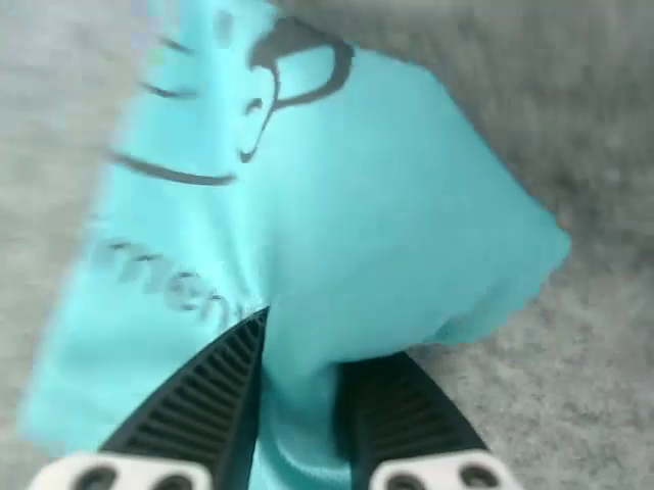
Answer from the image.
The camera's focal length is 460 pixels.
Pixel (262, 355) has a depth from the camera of 0.115 metres.
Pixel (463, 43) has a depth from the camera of 0.137 metres.
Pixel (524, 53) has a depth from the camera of 0.134 metres.
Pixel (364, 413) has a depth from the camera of 0.092 metres.
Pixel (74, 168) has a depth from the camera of 0.176 metres.
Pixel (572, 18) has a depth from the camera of 0.129 metres.
